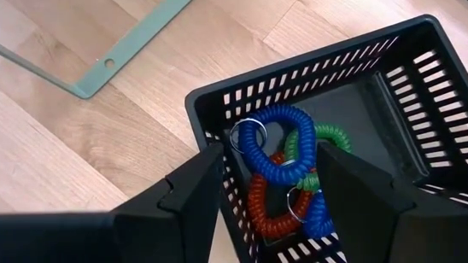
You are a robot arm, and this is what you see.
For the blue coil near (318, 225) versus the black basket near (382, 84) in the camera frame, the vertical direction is down.
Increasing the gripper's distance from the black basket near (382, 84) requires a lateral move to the left.
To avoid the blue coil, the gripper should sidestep left.
